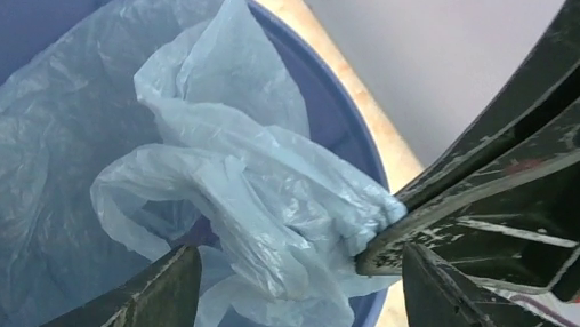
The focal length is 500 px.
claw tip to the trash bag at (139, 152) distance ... 6.3 centimetres
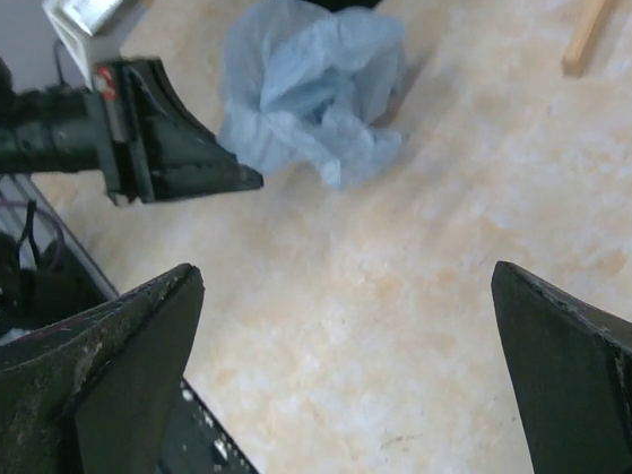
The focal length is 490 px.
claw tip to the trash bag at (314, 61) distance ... 22.7 centimetres
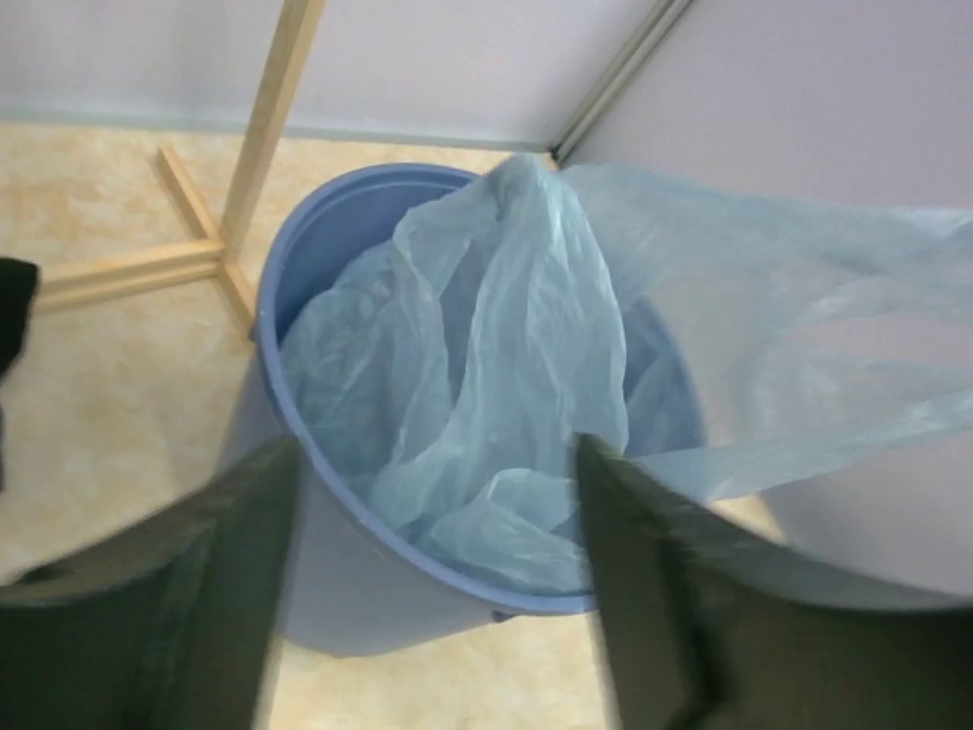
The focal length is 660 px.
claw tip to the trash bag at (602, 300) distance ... 13.1 centimetres
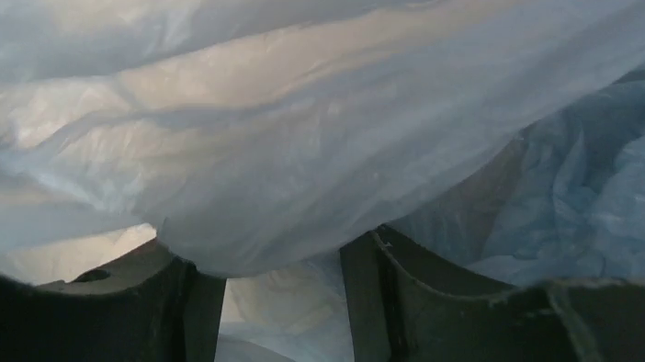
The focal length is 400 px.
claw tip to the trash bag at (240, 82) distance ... 5.2 centimetres
